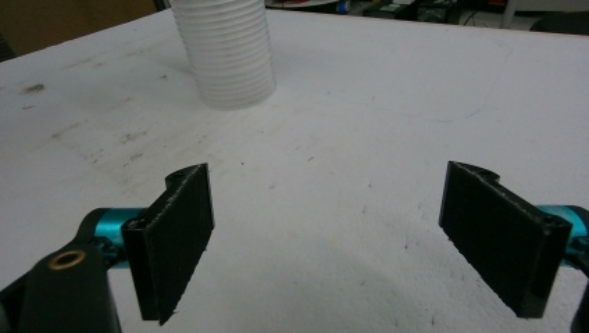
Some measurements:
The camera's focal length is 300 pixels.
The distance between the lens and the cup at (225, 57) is 0.227 m.
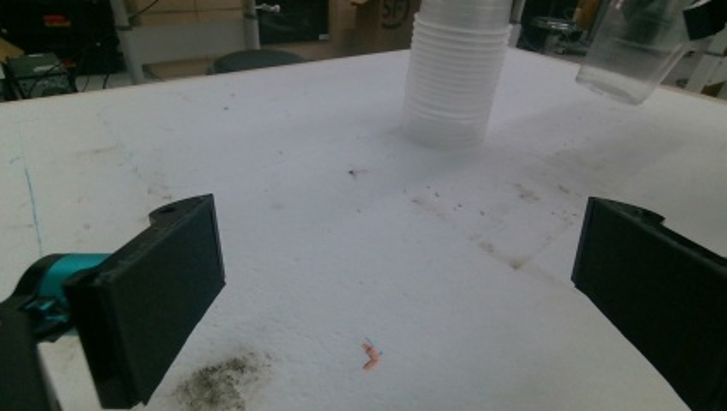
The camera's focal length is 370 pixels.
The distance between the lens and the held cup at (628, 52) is 0.254 m.
